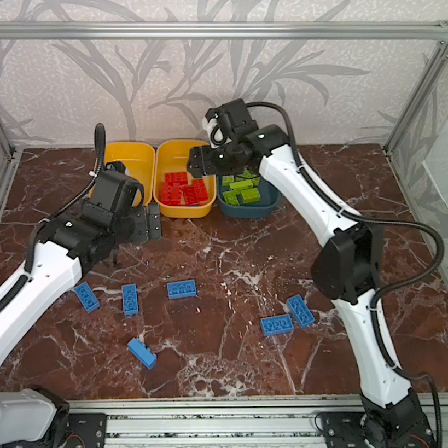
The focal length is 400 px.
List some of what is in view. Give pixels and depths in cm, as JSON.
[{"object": "teal bin", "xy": [259, 210], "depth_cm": 107.7}]
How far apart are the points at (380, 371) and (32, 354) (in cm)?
67.0
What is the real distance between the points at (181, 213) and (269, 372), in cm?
44.6
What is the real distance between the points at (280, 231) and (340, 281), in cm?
44.4
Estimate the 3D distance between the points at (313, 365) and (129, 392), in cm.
37.8
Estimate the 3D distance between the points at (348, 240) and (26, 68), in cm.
89.3
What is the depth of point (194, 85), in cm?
111.0
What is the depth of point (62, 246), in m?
0.530
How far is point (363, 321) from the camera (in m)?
0.628
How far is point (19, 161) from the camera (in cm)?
120.8
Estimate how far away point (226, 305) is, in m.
0.915
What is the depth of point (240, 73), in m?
1.081
